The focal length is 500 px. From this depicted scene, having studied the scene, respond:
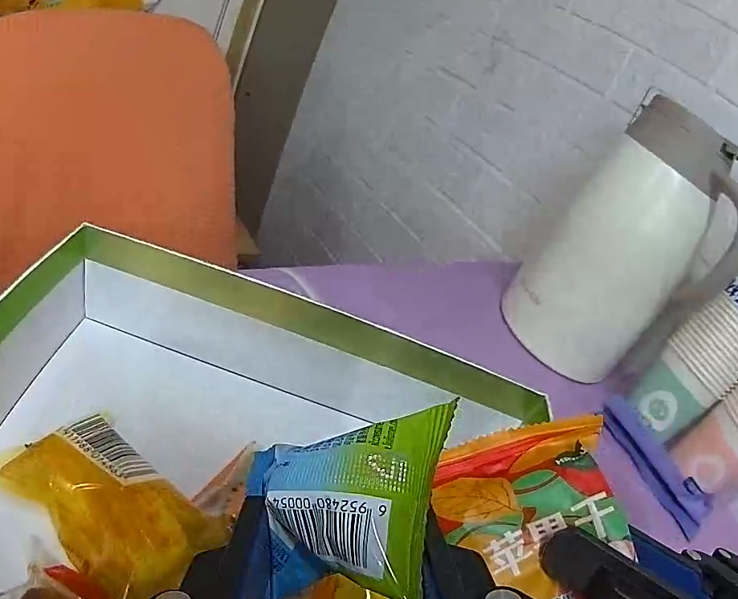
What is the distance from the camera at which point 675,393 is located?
0.35 meters

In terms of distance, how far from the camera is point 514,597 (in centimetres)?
7.4

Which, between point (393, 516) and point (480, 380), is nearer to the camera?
point (393, 516)

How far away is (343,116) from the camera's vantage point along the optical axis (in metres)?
0.83

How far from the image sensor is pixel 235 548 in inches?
3.44

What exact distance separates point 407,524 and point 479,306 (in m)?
0.38

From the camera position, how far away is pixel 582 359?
0.41 metres

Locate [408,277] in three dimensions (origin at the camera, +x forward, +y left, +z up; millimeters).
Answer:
(452, -36, 20)

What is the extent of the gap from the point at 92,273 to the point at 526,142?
1.611 ft

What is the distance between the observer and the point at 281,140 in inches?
39.13

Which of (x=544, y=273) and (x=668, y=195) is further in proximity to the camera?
(x=544, y=273)

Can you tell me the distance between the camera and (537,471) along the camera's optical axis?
0.16 m

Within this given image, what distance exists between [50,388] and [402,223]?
581 mm

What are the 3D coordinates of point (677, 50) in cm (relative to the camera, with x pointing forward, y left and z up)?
(38.9, -31.4, 26.9)

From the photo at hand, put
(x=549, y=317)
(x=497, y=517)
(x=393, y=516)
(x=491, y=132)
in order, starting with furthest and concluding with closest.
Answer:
(x=491, y=132) > (x=549, y=317) > (x=497, y=517) > (x=393, y=516)

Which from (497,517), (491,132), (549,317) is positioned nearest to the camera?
(497,517)

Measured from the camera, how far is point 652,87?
1.382ft

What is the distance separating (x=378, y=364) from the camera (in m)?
0.27

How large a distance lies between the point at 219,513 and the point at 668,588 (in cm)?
17.3

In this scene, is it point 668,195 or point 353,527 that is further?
point 668,195

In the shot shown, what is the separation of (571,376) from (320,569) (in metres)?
0.38

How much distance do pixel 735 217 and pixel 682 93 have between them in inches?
6.24

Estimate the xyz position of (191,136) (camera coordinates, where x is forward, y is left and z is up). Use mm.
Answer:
(532, 201, 197)
